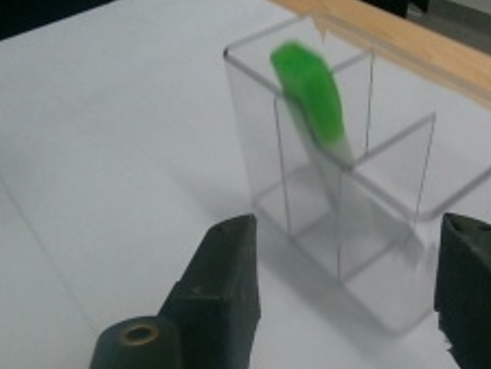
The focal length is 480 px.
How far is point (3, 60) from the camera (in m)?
0.425
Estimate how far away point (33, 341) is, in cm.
24.0
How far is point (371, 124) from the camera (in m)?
0.258
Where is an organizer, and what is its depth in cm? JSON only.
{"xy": [356, 198], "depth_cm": 19.2}
